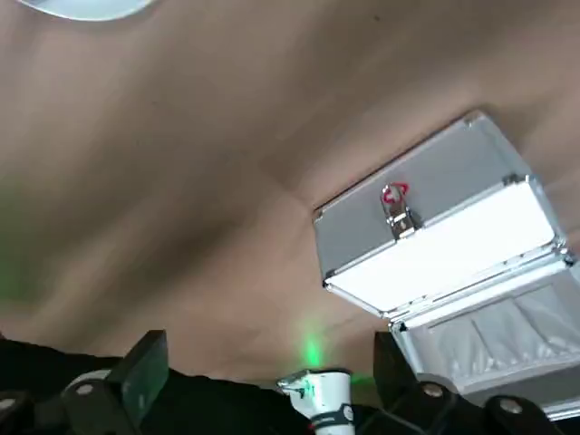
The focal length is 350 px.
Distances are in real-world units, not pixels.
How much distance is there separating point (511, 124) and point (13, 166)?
1.908 feet

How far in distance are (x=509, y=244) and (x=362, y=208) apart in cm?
17.4

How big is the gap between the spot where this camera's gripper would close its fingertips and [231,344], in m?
0.735

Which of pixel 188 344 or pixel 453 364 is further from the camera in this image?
pixel 188 344

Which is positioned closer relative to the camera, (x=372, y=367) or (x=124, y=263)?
(x=124, y=263)

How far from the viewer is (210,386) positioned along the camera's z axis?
997 millimetres

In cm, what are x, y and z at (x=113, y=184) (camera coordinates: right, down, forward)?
(-21.9, -4.7, 43.1)

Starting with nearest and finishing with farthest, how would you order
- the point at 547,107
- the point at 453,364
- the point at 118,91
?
the point at 118,91, the point at 547,107, the point at 453,364

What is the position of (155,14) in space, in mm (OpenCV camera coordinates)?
(-115, -176, 294)

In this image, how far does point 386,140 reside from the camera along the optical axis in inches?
16.43

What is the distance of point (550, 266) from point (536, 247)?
0.037 m

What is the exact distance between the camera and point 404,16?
1.026ft

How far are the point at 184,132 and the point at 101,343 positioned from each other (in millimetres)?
608

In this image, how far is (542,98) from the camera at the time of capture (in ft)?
1.284

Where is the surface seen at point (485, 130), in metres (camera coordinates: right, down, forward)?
(0.202, -0.097, 0.364)

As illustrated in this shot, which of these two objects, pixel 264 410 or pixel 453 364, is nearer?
pixel 453 364

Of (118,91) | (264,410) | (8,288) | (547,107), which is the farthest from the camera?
(264,410)

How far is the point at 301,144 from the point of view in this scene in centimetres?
41.1

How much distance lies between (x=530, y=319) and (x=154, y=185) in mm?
495

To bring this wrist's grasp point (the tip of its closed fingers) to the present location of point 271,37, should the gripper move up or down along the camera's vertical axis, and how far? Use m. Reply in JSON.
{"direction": "up", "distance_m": 0.218}

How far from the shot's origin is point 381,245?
38.8 centimetres

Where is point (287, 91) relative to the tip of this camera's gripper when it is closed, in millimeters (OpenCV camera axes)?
(4, -185, 202)

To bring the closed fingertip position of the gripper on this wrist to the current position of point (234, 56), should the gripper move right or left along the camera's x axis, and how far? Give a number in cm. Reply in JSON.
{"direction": "left", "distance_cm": 4.5}

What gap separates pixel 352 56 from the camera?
33.7cm

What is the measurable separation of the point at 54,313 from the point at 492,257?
740 mm

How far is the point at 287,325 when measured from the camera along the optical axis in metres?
0.786

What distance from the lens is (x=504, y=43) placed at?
340 millimetres
